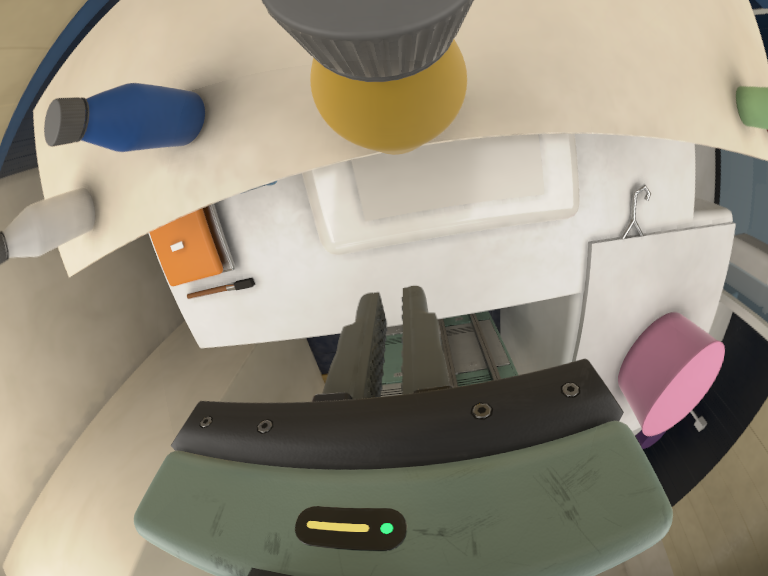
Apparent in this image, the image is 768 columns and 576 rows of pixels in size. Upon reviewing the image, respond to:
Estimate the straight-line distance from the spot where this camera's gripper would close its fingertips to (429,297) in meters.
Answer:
0.608

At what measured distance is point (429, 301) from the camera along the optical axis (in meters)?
0.754

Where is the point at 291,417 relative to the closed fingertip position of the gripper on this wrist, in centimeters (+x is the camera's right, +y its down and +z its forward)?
(-2.8, 2.2, -8.9)

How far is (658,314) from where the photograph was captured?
2.327 feet

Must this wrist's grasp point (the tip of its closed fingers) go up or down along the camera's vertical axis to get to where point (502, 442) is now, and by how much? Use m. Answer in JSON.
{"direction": "down", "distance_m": 0.020}

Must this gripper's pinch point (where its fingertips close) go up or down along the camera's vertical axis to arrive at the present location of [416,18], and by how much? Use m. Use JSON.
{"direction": "up", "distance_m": 0.045}

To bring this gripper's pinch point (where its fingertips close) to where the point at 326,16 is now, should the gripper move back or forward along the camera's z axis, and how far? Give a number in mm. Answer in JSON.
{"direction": "back", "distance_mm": 126}

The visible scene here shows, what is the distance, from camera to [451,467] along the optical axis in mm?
44

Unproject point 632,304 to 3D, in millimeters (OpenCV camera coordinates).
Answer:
(808, 54, 700)

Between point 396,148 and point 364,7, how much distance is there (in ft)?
0.266

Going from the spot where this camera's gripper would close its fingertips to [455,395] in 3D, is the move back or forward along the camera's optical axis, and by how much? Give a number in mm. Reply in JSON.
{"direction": "back", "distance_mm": 92}

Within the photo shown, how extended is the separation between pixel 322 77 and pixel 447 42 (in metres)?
0.044

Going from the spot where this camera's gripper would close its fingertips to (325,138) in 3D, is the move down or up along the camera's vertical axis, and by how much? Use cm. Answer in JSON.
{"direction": "up", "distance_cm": 14.1}

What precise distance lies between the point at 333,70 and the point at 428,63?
0.020 meters

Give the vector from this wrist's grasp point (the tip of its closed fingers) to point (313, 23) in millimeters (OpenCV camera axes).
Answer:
(-15, -46, -125)

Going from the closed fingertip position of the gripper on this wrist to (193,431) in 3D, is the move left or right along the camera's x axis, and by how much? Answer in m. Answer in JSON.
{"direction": "left", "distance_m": 0.058}

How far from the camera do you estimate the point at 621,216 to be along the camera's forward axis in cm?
60.8

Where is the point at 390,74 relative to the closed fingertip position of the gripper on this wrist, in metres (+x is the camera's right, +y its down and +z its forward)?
(-0.004, -0.051, -0.106)

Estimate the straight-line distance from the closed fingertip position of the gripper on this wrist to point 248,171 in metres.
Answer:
0.203

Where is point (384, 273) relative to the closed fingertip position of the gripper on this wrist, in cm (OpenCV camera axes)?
(-0.4, -4.6, 57.4)
